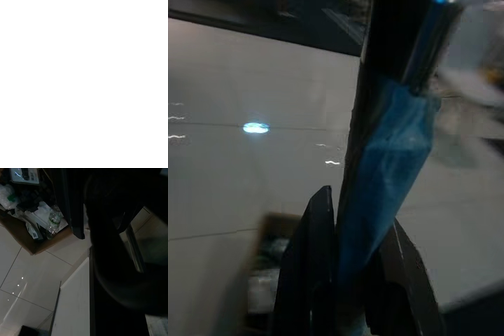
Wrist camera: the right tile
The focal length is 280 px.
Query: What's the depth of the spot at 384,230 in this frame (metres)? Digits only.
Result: 0.065
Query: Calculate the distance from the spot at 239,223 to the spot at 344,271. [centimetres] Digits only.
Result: 81.4
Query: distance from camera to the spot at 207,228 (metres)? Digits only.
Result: 0.775
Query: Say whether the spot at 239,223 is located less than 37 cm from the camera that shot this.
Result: No
